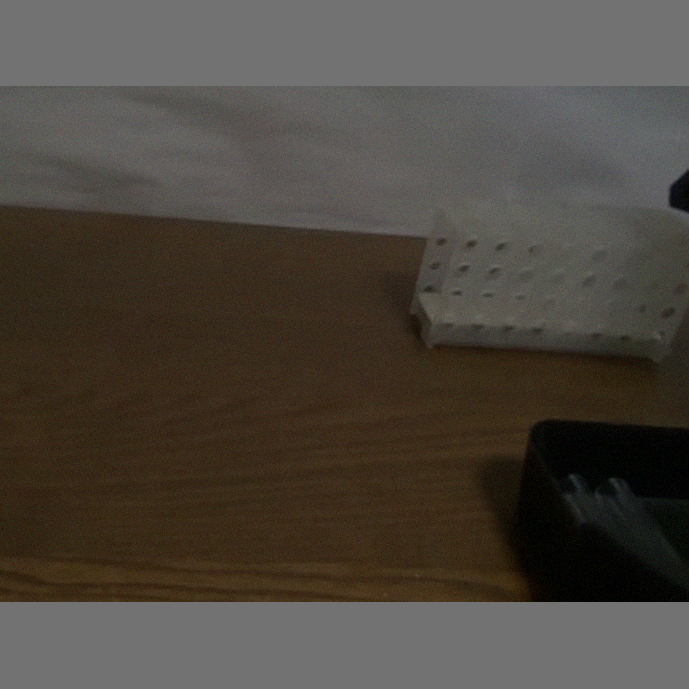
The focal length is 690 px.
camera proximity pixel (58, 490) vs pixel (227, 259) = pixel (58, 490)
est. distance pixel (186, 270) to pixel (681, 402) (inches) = 14.0
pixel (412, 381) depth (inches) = 18.1
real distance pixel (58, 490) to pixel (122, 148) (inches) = 13.8
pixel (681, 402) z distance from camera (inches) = 19.6
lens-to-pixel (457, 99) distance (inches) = 23.6
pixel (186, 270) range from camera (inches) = 20.9
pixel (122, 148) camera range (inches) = 22.4
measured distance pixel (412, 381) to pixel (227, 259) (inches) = 7.6
